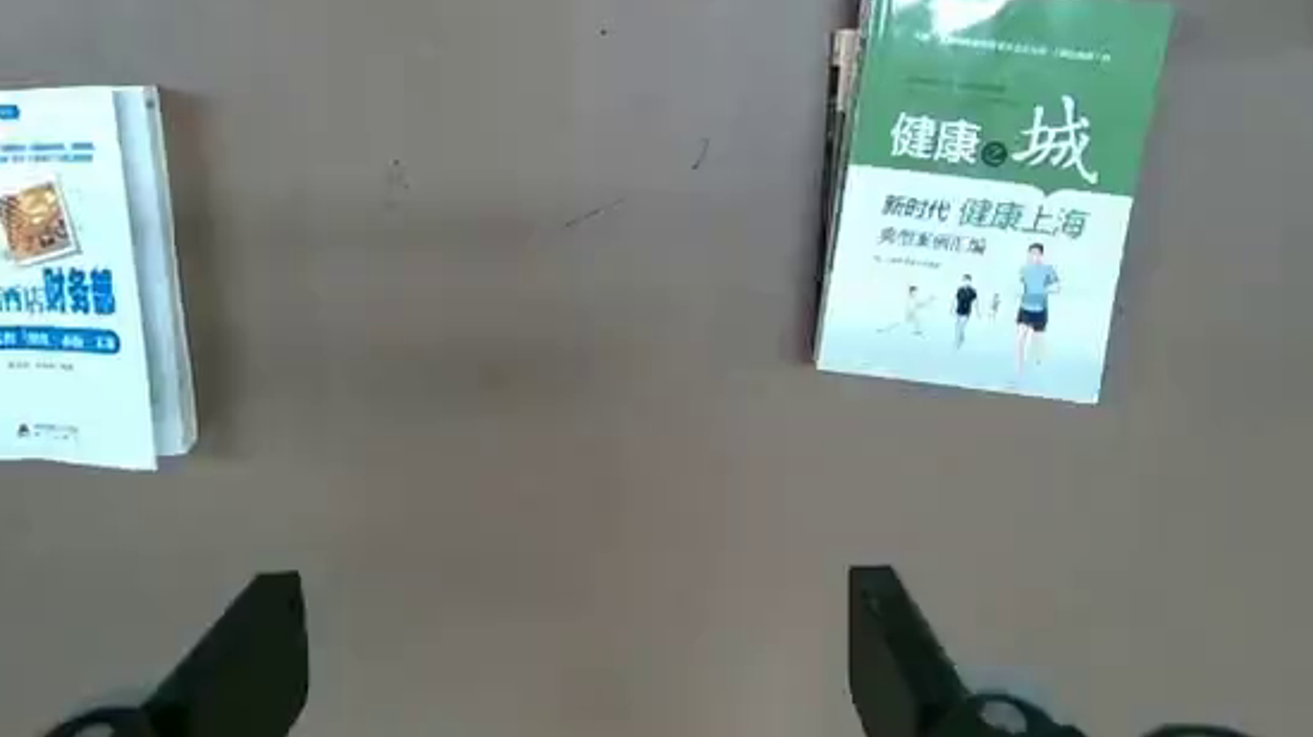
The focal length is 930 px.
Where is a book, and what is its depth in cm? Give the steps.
Position in the image: (29, 192)
Edge pixels: (16, 92), (60, 462)
Apparent size = √((60 − 16)² + (462 − 92)²) = 373 px
Physical size ≈ 23.3 cm
Distance from the camera = focal length × physical size / apparent size = 930 × 23.3 / 373 = 58.1 cm
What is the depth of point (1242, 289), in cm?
58.9
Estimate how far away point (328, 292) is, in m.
0.602
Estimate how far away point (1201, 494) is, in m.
0.611
